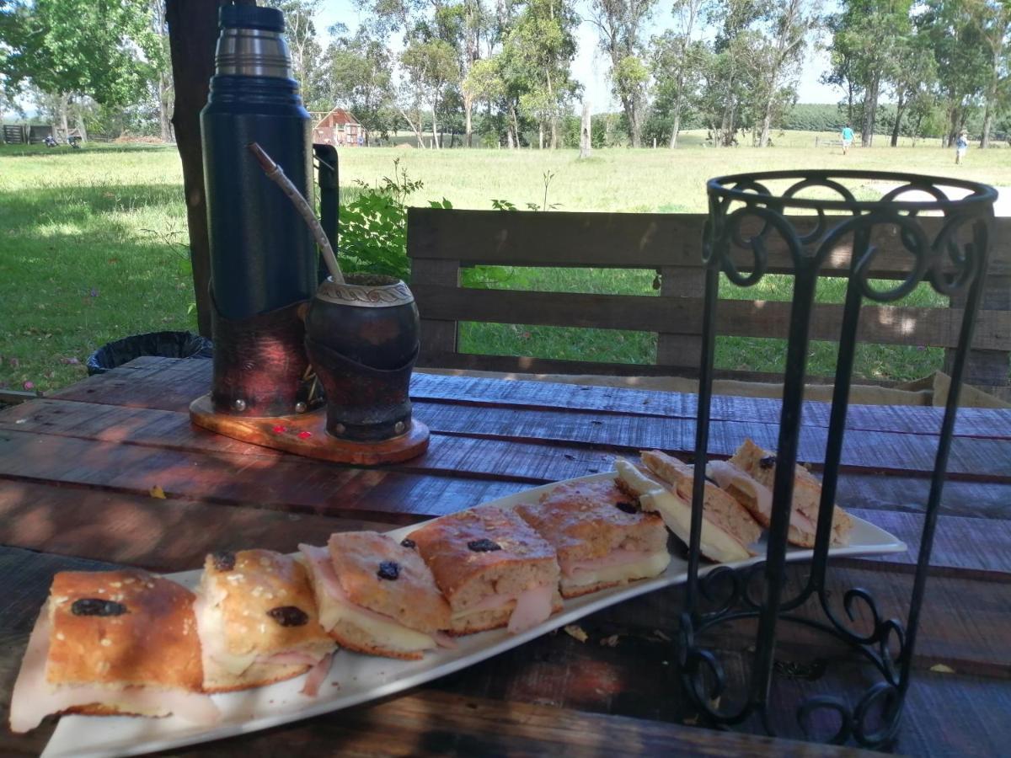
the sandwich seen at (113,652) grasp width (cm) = 8.1
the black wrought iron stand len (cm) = 26.2
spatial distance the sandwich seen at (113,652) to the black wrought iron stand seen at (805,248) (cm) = 36.3
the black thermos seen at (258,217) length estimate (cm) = 30.3
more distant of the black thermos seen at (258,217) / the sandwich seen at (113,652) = black thermos
